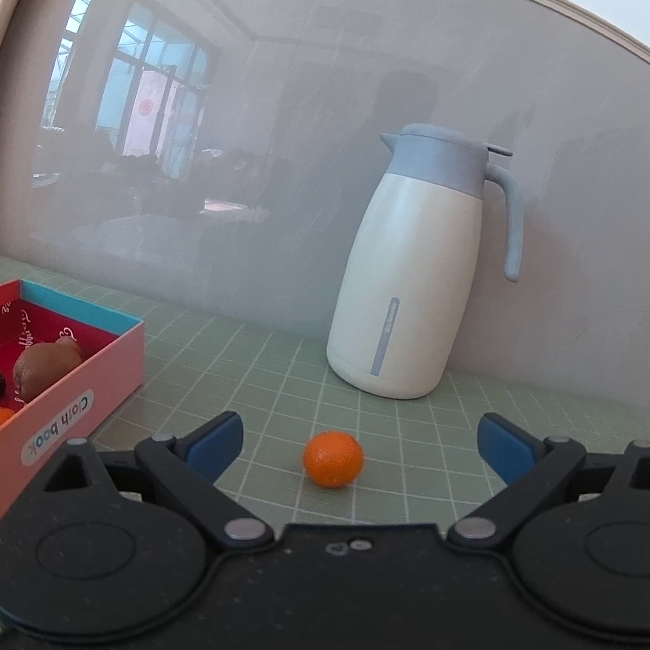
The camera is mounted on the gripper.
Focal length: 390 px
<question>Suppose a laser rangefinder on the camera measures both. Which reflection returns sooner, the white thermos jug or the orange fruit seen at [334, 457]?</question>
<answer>the orange fruit</answer>
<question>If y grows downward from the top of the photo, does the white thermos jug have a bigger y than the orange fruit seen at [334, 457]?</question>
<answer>no</answer>
